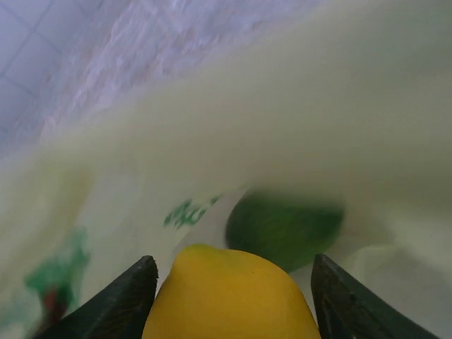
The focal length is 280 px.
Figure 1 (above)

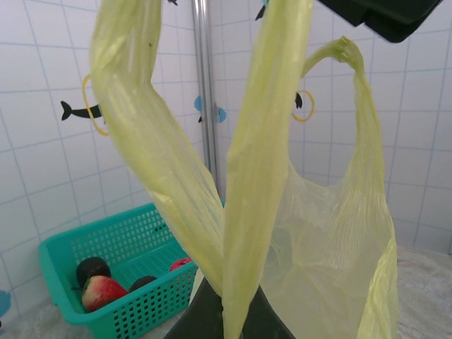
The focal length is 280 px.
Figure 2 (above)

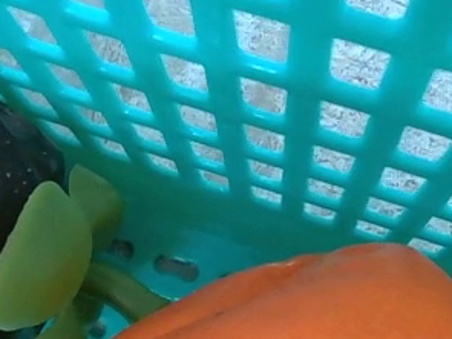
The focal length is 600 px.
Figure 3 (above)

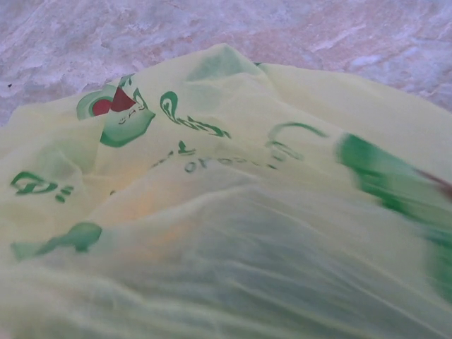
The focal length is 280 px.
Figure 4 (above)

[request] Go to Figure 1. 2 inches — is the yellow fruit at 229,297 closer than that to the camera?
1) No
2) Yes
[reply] 1) No
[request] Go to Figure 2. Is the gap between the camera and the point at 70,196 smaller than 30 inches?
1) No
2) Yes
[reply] 2) Yes
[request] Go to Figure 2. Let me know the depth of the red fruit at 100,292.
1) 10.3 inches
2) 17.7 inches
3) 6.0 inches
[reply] 2) 17.7 inches
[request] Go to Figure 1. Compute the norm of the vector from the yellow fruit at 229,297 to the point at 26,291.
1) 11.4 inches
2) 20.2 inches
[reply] 1) 11.4 inches
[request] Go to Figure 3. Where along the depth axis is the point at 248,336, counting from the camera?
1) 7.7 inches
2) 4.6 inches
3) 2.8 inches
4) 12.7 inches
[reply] 3) 2.8 inches
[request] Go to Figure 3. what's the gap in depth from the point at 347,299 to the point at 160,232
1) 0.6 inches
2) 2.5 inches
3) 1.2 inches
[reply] 2) 2.5 inches
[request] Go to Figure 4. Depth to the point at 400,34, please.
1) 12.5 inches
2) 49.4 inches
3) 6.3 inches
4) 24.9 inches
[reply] 1) 12.5 inches
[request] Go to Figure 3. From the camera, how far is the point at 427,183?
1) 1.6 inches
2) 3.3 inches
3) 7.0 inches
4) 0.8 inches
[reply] 2) 3.3 inches
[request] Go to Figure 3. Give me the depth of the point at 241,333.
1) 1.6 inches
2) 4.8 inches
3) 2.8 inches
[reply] 3) 2.8 inches
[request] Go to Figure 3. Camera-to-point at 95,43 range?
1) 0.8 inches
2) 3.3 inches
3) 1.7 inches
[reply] 2) 3.3 inches
